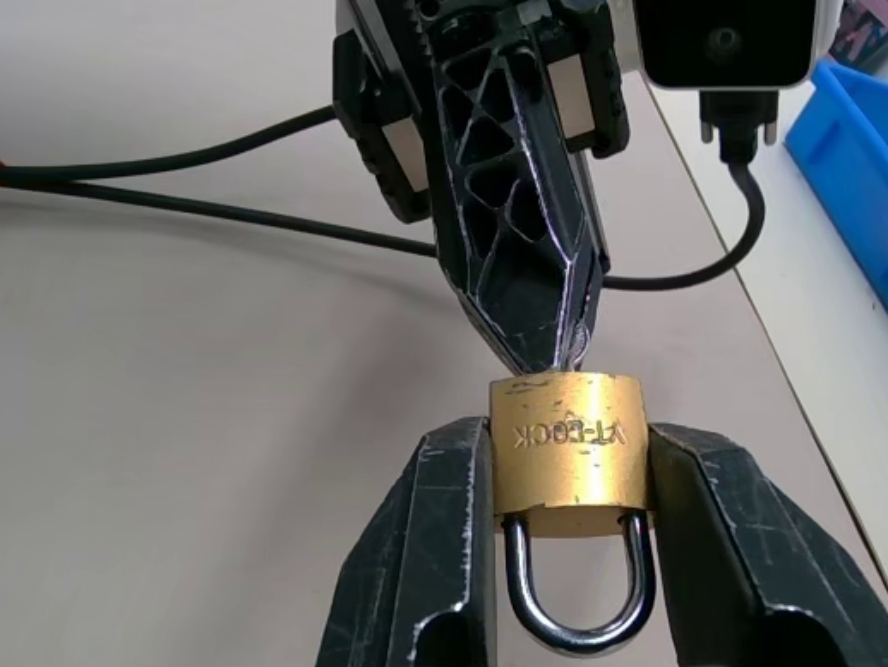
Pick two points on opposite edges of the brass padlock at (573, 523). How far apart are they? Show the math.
Real span ≈ 4.1 cm
Opposite edges: (566, 373), (580, 654)
Span in the image = sqrt((580 - 566)^2 + (654 - 373)^2) = 281 px
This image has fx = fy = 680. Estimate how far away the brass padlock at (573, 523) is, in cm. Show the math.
Depth = focal length * real span / span in the image = 680 * 4.1 / 281 = 9.9 cm
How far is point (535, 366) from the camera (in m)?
0.111
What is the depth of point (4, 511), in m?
0.176
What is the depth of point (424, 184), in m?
0.155
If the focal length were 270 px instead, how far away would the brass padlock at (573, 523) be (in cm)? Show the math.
Depth = focal length * real span / span in the image = 270 * 4.1 / 281 = 3.9 cm
